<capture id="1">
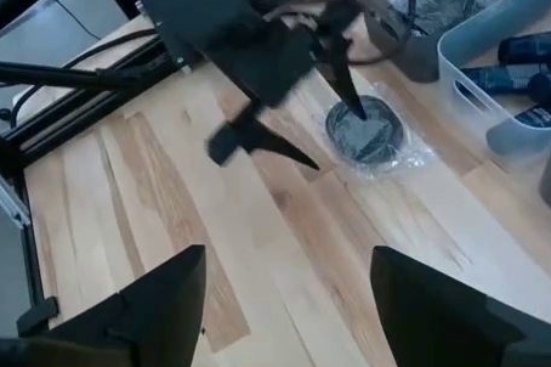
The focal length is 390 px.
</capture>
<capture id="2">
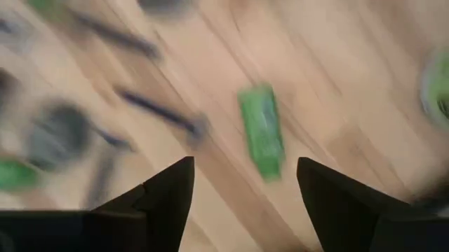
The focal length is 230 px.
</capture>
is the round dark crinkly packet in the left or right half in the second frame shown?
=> left
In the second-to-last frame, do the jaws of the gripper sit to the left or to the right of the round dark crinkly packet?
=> left
